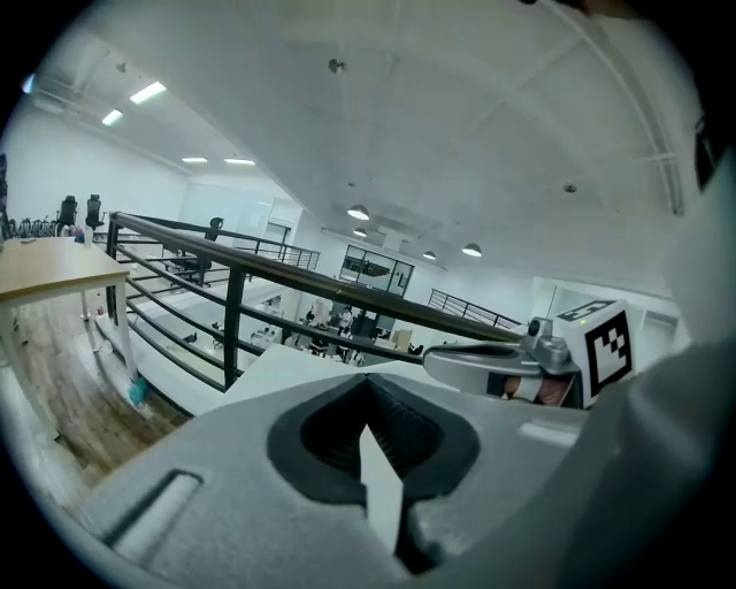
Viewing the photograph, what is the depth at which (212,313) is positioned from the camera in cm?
207.3

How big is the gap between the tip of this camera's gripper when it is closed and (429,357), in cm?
6.2

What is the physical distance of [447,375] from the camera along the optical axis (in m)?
0.130

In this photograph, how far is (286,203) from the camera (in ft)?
16.094

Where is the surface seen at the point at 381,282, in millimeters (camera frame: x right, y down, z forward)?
(687, -428, 7726)

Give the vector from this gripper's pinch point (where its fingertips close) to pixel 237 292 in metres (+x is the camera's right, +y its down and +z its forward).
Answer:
(-0.547, -0.050, 0.526)

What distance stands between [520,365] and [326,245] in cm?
771.5

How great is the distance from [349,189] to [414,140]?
2563 mm

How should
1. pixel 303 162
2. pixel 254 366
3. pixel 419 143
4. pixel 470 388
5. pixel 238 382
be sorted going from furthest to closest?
1. pixel 303 162
2. pixel 419 143
3. pixel 254 366
4. pixel 238 382
5. pixel 470 388

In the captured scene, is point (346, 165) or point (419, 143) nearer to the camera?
point (419, 143)

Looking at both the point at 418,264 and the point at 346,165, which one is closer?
the point at 346,165

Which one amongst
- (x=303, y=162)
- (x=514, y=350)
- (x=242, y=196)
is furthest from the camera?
(x=242, y=196)

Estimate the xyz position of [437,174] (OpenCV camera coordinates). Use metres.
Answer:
(1.624, -2.670, 3.340)

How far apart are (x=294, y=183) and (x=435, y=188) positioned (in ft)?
10.896

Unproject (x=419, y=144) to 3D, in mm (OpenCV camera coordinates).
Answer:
(1047, -2903, 2733)

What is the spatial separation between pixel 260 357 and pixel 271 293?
401.7cm

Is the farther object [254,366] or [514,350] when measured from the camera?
[254,366]

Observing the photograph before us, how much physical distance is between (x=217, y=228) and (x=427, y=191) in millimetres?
4565

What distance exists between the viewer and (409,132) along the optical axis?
253.6 cm

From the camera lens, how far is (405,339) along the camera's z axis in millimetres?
7174

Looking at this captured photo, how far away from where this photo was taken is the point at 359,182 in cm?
436.1

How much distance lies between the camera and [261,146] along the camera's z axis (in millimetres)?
1895

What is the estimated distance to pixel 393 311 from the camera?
641 mm

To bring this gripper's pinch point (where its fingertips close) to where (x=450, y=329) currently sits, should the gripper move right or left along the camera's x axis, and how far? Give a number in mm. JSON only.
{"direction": "right", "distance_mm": 335}

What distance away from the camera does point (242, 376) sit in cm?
34.8

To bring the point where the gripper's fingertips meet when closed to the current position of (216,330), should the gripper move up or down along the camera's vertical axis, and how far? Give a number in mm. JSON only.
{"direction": "down", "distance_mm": 134}

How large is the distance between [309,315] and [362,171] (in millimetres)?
6203
